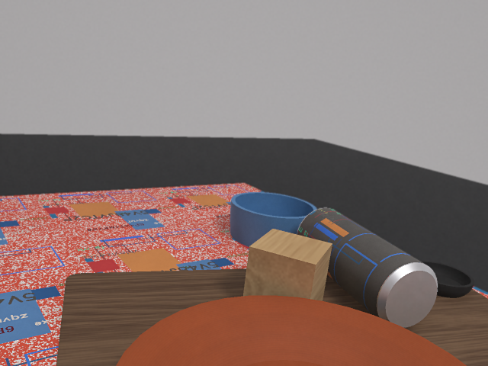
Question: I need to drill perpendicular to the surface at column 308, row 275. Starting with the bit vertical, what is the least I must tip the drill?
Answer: Roughly 90 degrees.

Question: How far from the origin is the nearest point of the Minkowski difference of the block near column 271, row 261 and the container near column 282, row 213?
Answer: Roughly 75 mm.

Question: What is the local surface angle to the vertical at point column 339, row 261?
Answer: Roughly 10 degrees.

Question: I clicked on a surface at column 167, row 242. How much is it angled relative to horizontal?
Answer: Roughly 0 degrees.

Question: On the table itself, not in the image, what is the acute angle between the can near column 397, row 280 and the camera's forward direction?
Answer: Roughly 22 degrees.

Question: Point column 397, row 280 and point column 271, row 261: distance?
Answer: Roughly 88 mm.

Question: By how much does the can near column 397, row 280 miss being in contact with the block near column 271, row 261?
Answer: Roughly 12 mm.

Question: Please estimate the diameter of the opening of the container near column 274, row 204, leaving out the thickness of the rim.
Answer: Roughly 85 mm.

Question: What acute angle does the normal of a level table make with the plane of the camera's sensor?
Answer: Roughly 14 degrees.

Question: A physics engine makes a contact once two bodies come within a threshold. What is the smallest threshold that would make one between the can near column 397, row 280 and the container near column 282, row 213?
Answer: Roughly 16 mm.

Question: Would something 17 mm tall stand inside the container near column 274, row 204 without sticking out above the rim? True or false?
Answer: True.

